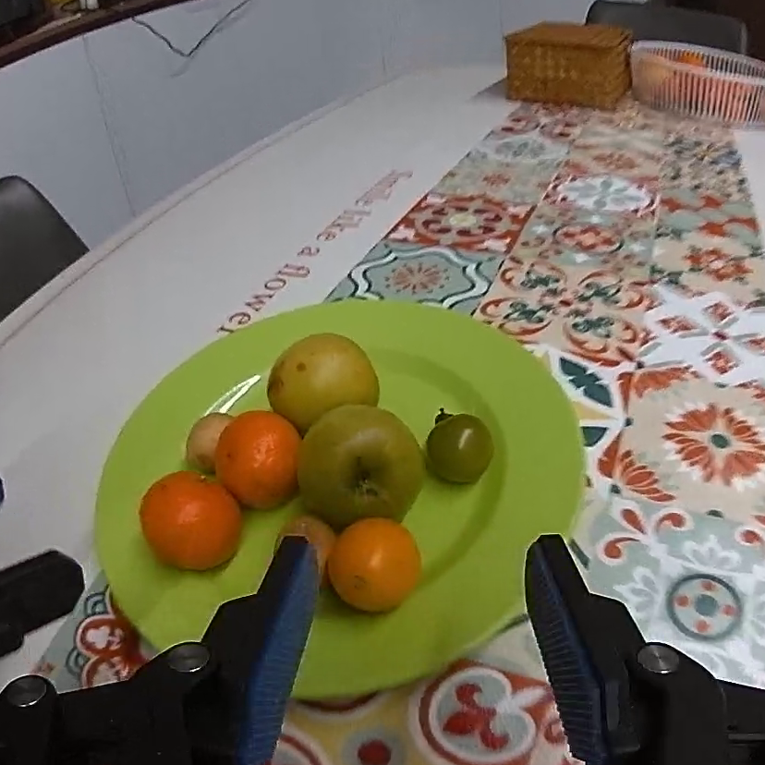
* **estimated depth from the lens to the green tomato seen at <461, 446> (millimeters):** 231
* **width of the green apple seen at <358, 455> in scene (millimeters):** 47
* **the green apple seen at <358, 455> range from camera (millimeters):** 205
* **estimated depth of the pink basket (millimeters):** 620
